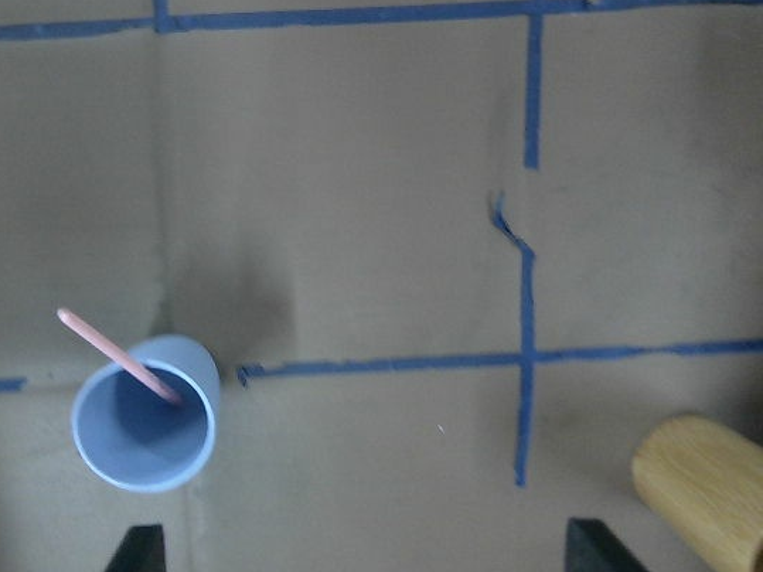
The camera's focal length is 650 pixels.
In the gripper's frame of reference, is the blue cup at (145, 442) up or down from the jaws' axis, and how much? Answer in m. 0.057 down
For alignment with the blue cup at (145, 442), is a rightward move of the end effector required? No.
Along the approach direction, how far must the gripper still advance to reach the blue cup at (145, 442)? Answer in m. 0.256
